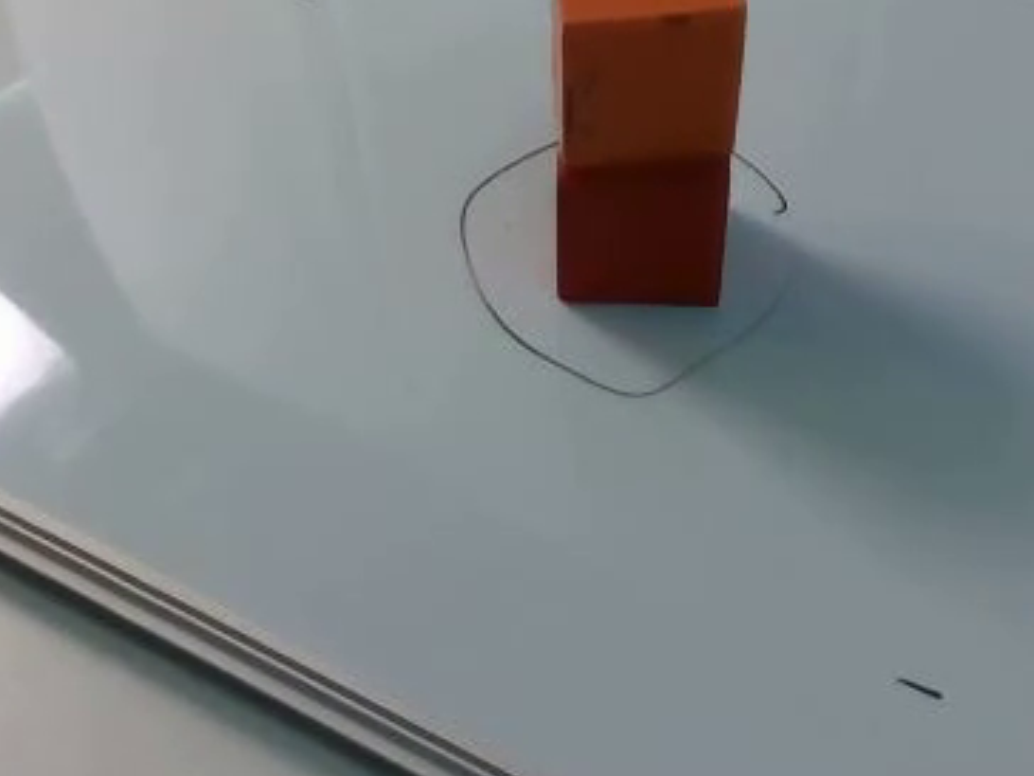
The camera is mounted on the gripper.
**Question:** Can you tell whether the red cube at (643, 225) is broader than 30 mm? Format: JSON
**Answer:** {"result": true}

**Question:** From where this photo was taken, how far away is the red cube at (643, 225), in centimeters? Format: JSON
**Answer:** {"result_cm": 50.5}

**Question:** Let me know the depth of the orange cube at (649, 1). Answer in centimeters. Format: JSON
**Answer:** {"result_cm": 45.8}

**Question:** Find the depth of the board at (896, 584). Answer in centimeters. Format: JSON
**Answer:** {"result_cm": 45.9}

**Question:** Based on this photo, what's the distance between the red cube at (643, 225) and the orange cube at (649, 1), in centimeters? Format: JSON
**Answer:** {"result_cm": 7.1}

